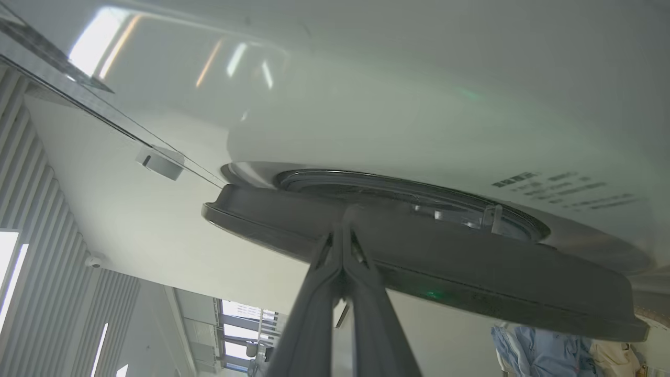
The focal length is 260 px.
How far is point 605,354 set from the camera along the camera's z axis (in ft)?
1.156

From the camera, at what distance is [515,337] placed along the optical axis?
1.455 ft

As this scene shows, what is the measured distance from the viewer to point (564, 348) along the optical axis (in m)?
0.389

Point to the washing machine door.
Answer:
(471, 272)
